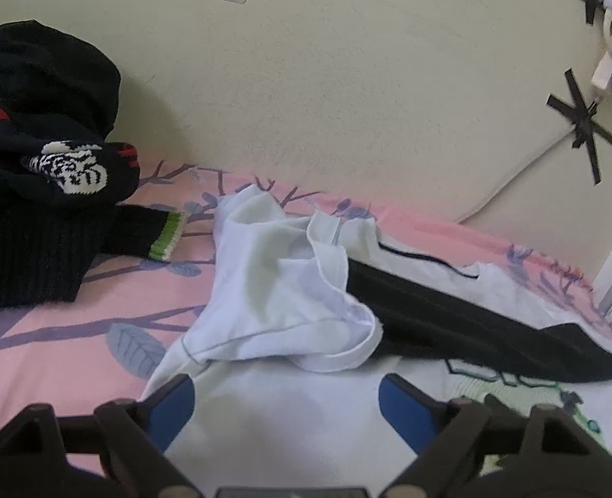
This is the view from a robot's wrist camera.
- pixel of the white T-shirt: (x=298, y=432)
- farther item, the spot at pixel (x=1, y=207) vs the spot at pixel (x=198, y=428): The spot at pixel (x=1, y=207).
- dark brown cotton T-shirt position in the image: Not in frame.
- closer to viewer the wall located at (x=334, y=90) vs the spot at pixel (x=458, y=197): The wall located at (x=334, y=90).
